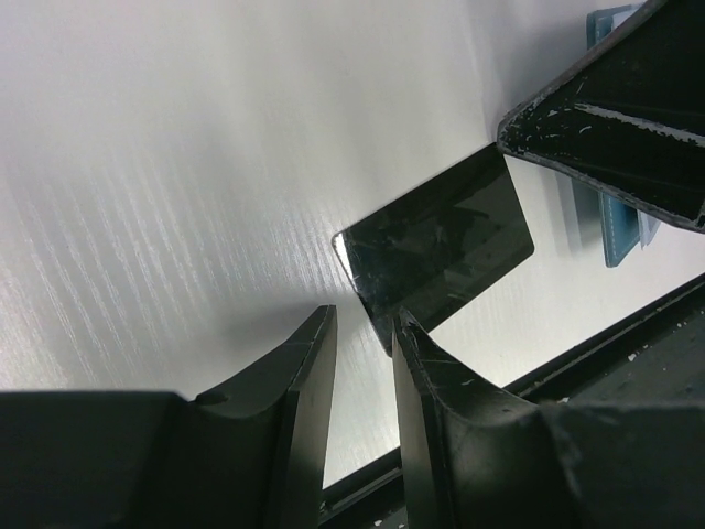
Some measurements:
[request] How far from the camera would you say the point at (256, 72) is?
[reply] 132 mm
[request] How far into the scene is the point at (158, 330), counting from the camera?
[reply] 127 mm
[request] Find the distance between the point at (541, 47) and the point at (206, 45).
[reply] 139 mm
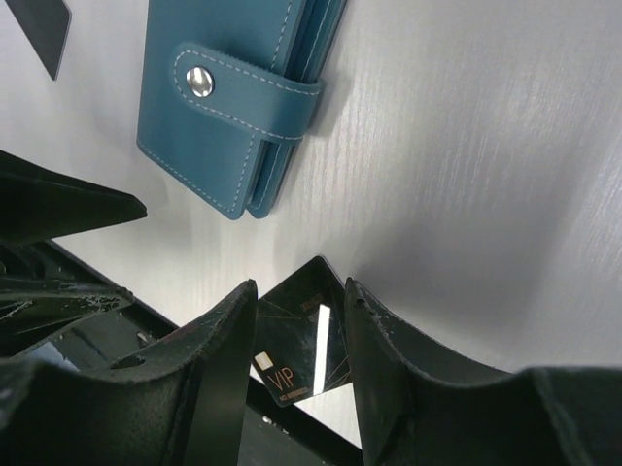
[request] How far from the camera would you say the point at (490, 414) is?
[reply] 41 mm
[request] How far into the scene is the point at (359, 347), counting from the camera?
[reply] 112 mm
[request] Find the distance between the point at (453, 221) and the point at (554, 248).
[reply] 28 mm
